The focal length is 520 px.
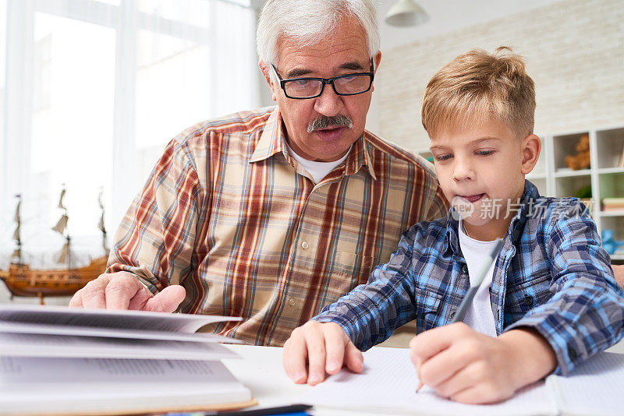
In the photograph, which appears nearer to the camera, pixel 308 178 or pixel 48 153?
pixel 308 178

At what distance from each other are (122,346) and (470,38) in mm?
5603

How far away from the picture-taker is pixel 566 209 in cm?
91

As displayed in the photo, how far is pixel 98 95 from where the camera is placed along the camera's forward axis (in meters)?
4.00

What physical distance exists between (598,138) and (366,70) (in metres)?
3.82

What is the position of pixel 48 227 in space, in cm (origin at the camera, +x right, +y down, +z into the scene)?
(-184, 13, 364)

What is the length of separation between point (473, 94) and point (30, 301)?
3315 mm

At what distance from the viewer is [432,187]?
4.40 ft

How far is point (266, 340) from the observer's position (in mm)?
1261

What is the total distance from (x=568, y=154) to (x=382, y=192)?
391 cm

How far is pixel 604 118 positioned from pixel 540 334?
15.7ft

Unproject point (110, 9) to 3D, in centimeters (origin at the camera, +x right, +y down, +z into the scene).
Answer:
(-158, -155, 409)

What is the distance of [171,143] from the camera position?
4.40 ft

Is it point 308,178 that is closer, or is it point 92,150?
point 308,178

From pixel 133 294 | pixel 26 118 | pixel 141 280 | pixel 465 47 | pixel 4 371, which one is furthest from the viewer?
pixel 465 47

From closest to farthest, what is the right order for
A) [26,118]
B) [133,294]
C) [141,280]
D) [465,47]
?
1. [133,294]
2. [141,280]
3. [26,118]
4. [465,47]

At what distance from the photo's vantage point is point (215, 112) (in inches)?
184

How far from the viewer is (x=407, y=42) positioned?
591cm

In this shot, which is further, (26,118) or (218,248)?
(26,118)

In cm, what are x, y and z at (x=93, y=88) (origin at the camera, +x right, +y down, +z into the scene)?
(-166, -91, 398)

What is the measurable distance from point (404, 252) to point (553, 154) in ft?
12.9

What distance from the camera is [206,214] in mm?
1291

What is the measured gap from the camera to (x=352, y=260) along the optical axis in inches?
49.8
